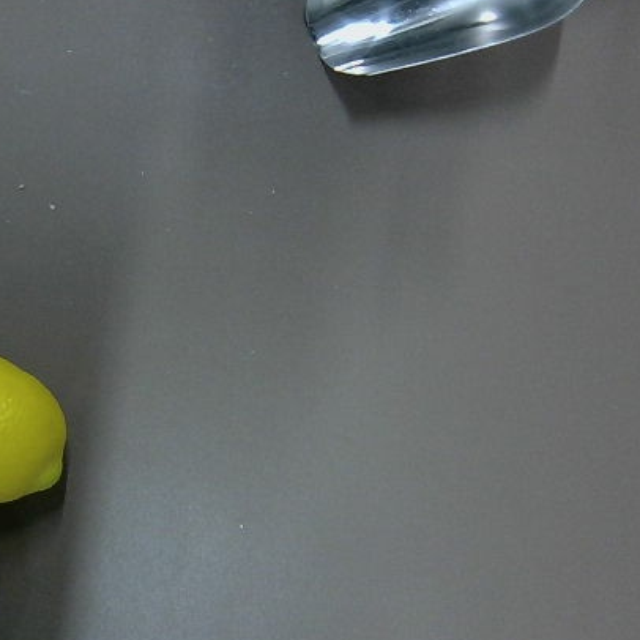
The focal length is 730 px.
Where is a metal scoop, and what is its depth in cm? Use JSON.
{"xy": [382, 13], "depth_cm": 37.9}
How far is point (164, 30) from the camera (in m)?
0.393
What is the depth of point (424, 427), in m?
0.400
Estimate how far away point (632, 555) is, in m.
0.404
